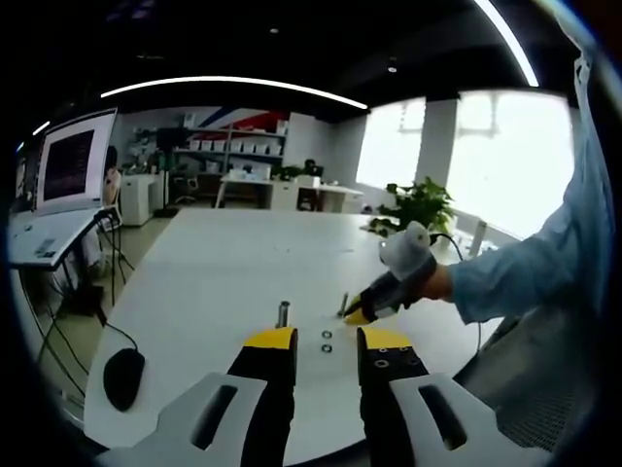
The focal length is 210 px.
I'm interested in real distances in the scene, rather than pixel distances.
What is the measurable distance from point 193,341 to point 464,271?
1.456ft

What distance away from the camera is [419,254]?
261 mm

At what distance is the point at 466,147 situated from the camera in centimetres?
210.1

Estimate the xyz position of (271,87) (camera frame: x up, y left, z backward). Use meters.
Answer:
(3.765, 1.328, -4.054)

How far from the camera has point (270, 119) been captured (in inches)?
196.53

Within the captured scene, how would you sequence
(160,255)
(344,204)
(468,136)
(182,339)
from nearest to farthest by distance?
(182,339)
(160,255)
(468,136)
(344,204)

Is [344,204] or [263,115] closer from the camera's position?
[344,204]

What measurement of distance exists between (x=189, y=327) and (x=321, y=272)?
0.388 m

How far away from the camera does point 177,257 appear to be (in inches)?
19.48

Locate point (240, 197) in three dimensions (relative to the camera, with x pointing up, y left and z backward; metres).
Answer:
(0.971, 2.059, -4.699)

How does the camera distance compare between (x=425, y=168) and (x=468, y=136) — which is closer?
(x=468, y=136)

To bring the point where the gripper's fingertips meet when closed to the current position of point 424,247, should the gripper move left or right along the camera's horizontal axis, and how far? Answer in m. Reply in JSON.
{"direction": "right", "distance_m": 0.139}

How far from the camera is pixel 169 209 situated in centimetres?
321.2

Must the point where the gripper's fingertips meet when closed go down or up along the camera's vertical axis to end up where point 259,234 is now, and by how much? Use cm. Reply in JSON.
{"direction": "up", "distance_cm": 5.7}

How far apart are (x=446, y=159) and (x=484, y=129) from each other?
2.478 ft

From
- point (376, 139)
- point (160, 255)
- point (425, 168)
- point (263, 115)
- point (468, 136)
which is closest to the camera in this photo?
point (160, 255)

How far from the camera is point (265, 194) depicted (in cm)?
358.6

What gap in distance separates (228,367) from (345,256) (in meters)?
0.554

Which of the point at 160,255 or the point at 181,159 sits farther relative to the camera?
the point at 181,159

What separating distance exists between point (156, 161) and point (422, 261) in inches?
193.83

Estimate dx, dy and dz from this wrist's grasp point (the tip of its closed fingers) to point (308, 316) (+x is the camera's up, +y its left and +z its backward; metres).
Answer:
(-0.113, 0.030, -0.274)

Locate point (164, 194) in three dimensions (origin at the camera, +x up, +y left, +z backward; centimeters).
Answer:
(82.4, 310.1, -304.0)

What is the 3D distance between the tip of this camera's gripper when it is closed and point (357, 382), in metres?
0.224

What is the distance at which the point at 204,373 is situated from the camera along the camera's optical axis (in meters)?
0.214

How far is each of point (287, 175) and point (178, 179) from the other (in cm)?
294.2

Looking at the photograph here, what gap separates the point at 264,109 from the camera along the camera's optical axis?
483.1 centimetres

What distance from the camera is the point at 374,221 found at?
108.6cm
